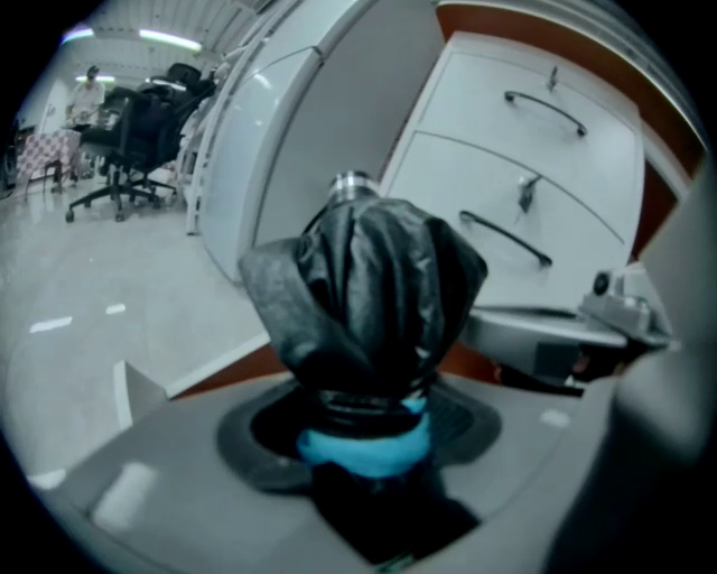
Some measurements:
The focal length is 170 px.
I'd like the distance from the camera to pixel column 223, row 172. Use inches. ~15in
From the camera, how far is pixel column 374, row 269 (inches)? ~3in
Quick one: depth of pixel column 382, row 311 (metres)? ~0.08m
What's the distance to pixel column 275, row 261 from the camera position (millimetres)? ~78mm
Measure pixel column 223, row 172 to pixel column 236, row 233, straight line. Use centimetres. ~26cm
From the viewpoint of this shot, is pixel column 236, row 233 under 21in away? yes
